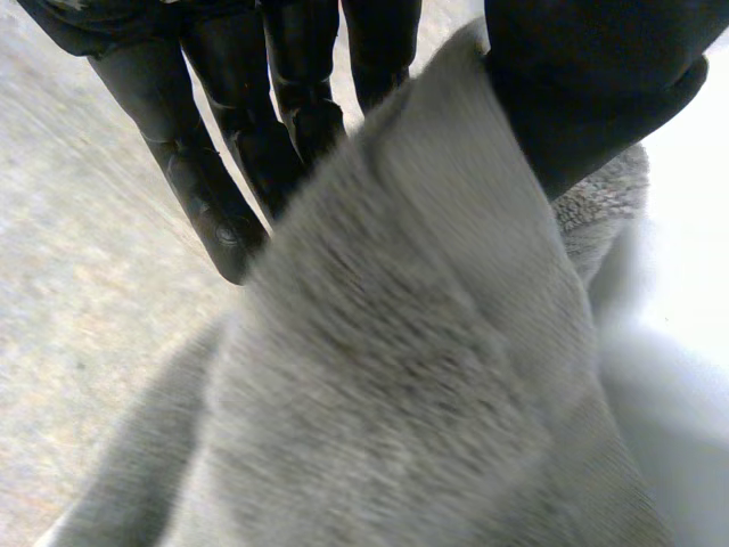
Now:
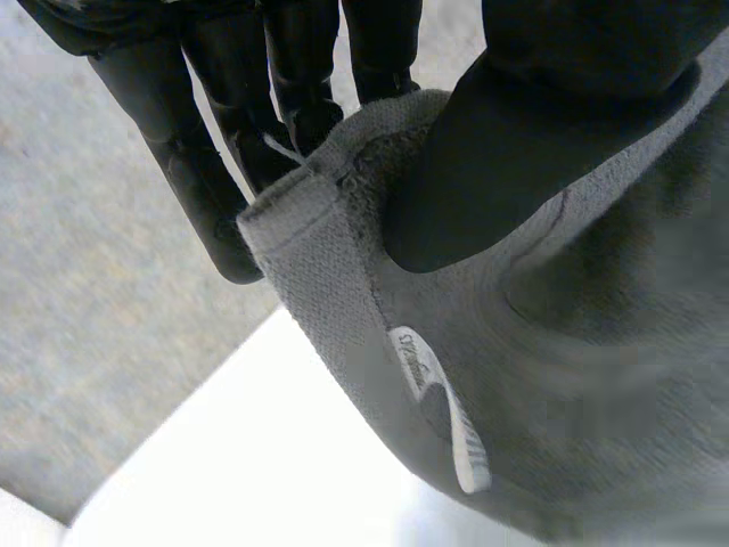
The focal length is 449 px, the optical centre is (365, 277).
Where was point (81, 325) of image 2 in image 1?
out of view
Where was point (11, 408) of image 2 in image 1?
out of view
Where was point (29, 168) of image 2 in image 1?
out of view
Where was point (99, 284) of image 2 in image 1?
out of view
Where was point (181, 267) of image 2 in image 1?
[43, 348]
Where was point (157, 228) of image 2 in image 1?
[5, 307]
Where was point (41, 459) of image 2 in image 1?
out of view
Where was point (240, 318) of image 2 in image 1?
[128, 397]
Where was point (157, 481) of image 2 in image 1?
out of view
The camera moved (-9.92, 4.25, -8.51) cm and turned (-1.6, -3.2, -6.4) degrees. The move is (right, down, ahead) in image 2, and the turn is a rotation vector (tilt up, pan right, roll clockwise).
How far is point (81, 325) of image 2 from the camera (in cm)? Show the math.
In image 1: out of view, so can't triangulate
Estimated depth ≈ 59.5 cm
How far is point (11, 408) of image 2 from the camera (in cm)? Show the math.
In image 1: out of view, so can't triangulate
Estimated depth ≈ 57.3 cm
